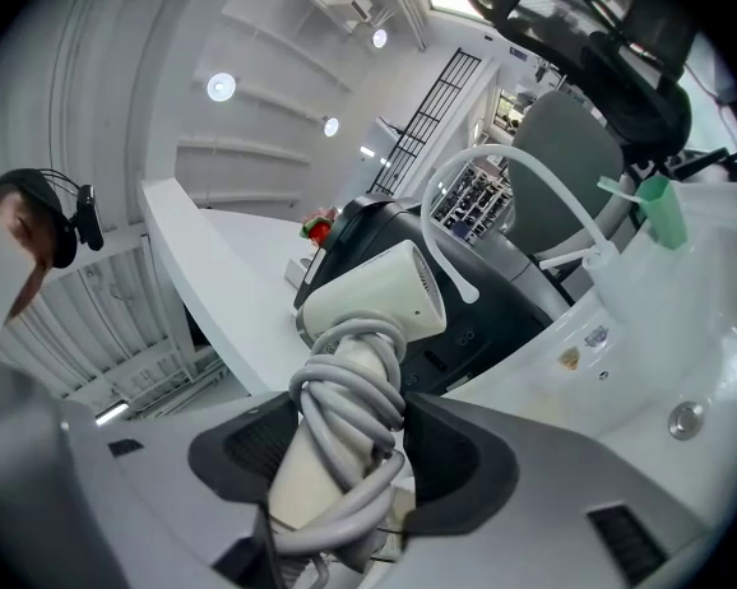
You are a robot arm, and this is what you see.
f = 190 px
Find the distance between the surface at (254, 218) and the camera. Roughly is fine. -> 270 cm
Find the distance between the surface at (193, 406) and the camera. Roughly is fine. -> 241 cm
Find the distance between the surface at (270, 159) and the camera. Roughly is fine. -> 370 cm
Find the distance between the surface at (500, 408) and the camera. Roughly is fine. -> 30 cm
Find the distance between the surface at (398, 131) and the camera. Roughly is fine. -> 489 cm
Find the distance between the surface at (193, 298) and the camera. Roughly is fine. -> 52 cm
